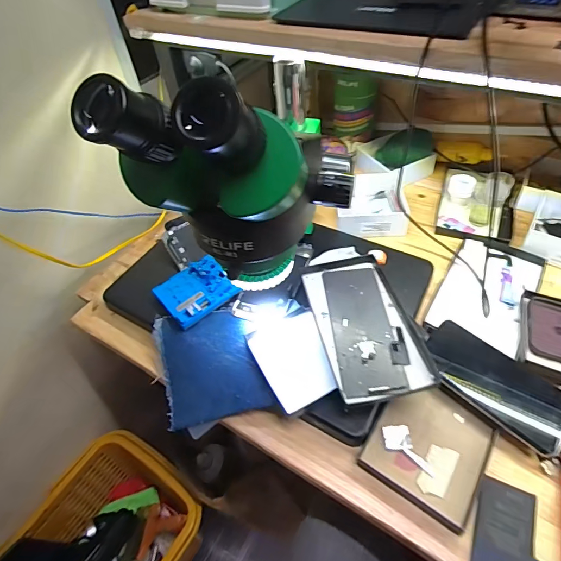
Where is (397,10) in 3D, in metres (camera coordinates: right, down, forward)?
(0.122, -0.281, 0.374)

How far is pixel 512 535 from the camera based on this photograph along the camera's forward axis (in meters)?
0.351

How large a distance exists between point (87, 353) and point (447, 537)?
1.856ft

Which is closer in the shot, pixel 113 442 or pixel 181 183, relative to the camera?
pixel 181 183

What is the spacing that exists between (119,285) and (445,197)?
0.515m

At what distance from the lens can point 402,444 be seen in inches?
15.87

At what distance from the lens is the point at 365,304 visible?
0.463 m

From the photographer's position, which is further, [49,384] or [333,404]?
[49,384]

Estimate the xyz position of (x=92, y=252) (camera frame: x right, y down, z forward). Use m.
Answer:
(-0.304, -0.050, 0.634)

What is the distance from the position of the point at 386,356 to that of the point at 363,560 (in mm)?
204

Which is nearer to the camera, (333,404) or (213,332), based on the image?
(333,404)

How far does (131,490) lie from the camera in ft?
2.761

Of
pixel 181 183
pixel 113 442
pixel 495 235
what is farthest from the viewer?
pixel 113 442

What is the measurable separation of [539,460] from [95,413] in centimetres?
67.4

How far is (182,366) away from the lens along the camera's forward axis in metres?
0.462

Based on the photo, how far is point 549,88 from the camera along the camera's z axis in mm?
300

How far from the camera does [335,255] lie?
53.2 centimetres

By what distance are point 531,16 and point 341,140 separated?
36.7 cm

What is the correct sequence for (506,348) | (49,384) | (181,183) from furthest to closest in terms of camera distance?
(49,384) → (506,348) → (181,183)

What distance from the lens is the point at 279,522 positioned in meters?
0.706

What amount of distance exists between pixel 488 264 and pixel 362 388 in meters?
0.278

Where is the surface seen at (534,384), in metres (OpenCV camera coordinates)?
(0.253, 0.099, 0.409)

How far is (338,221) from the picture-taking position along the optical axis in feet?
1.879
